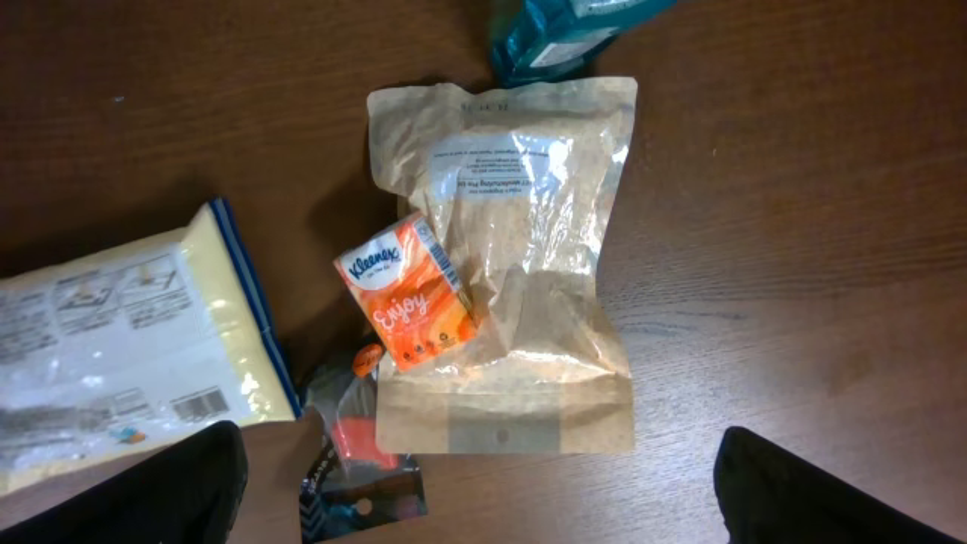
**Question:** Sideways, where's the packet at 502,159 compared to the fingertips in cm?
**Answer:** About 1.1cm right, I think.

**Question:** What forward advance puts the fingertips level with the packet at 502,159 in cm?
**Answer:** Around 19.0cm forward.

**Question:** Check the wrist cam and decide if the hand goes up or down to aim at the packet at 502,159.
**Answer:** Go up.

